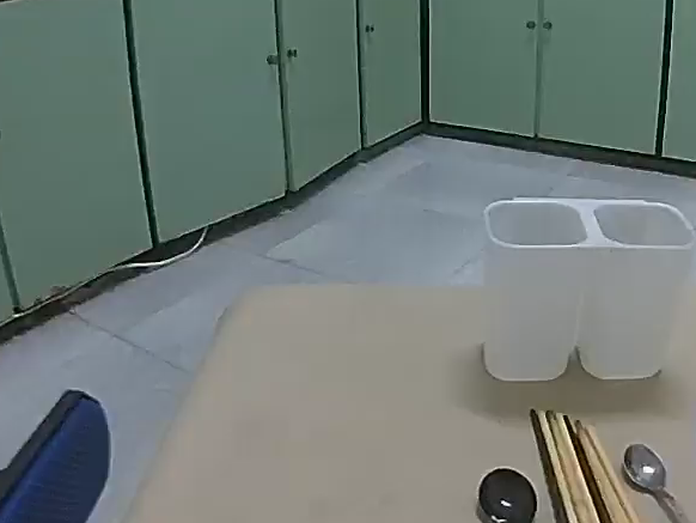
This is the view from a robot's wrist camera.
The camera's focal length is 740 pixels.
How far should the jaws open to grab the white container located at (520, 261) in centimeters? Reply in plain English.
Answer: Close to 6.9 centimeters.
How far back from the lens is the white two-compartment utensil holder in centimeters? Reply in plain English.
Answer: Looks like 50.2 centimeters.
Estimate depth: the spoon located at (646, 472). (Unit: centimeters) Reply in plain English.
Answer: It's 43.5 centimeters away.
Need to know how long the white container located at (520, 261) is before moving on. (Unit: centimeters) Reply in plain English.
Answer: That's around 14.0 centimeters.
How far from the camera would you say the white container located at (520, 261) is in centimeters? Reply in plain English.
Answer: 49.3 centimeters or so.
